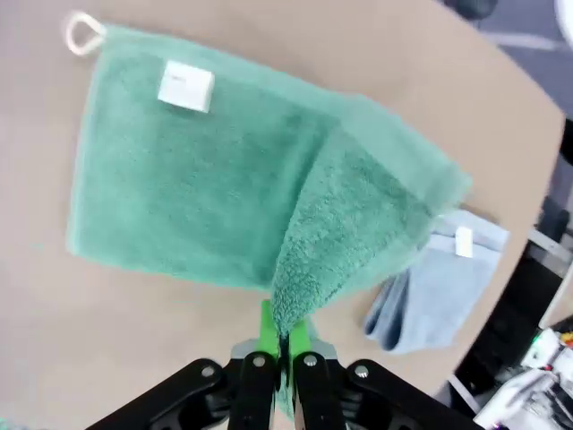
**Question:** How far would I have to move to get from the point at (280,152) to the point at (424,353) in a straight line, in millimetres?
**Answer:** 403

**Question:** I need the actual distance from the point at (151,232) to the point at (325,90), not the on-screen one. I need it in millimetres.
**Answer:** 174

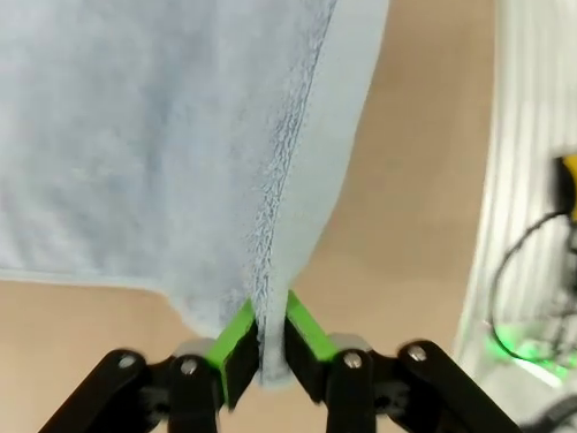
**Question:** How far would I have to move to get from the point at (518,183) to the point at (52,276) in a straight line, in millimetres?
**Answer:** 501

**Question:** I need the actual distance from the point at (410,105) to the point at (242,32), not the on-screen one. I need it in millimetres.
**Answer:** 127

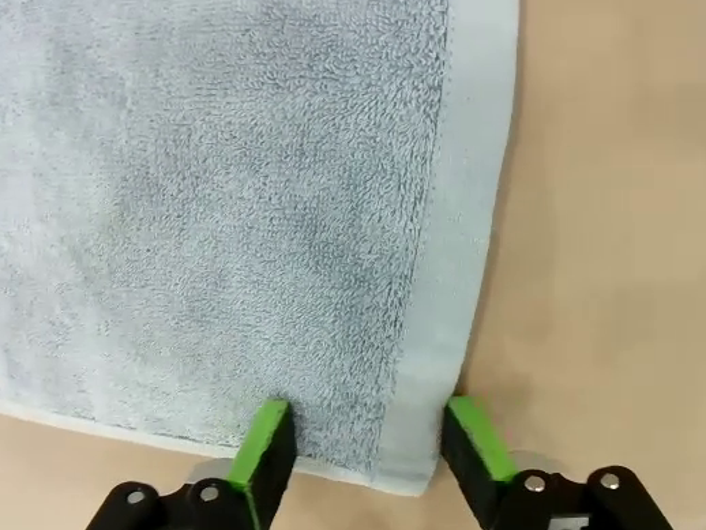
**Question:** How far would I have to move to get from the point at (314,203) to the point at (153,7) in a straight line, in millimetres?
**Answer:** 74

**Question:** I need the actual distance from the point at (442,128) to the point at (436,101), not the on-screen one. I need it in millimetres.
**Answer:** 7

